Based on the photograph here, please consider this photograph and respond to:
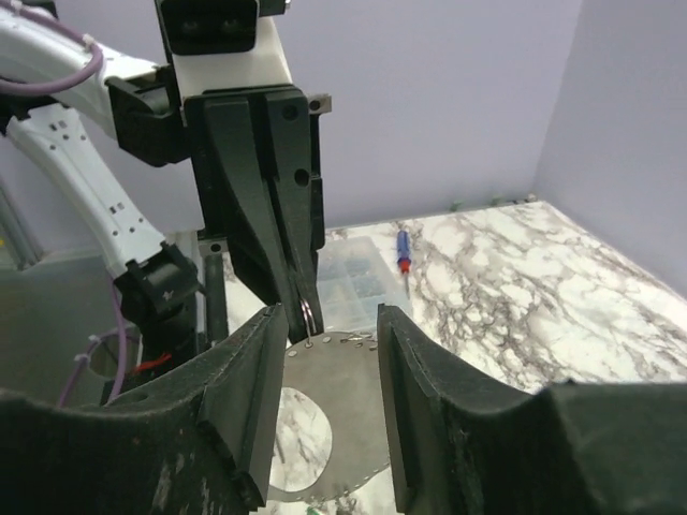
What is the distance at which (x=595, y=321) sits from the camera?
62.8 centimetres

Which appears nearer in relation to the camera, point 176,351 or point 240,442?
point 240,442

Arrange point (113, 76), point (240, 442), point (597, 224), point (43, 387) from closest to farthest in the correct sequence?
point (240, 442) < point (113, 76) < point (43, 387) < point (597, 224)

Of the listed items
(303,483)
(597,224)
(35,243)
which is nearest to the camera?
(303,483)

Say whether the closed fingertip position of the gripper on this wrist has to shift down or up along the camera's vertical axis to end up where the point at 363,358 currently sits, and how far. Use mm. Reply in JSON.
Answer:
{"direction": "down", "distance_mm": 27}

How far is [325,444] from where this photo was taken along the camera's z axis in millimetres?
466

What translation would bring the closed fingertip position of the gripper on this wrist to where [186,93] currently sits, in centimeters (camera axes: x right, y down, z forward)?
(-7.3, -10.1, 5.6)

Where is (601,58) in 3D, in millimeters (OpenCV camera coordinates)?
(463, -367, 755)

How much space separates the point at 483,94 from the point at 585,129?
0.211m

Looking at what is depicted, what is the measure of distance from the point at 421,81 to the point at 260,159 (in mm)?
644

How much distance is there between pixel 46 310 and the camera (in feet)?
2.073

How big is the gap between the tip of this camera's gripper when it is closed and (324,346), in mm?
55

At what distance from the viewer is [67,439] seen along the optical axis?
42 millimetres

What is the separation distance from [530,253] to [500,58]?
37.1 cm

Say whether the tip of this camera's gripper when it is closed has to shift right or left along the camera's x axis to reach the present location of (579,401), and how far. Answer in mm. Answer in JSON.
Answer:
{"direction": "right", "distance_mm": 24}

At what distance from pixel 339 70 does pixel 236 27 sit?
565mm

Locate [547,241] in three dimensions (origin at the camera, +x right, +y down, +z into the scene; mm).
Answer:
(384, -36, 799)

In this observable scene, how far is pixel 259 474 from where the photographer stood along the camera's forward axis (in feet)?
0.355

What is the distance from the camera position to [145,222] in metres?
0.497

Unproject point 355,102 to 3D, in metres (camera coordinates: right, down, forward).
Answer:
(0.016, -0.285, 0.756)

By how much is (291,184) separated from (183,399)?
0.157 meters

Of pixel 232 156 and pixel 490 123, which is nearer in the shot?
pixel 232 156

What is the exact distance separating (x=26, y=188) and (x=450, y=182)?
0.789 metres

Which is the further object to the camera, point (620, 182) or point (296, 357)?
point (620, 182)

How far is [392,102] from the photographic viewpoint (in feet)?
2.543

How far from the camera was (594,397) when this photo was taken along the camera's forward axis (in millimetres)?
32

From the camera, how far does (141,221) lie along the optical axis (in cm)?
49.8
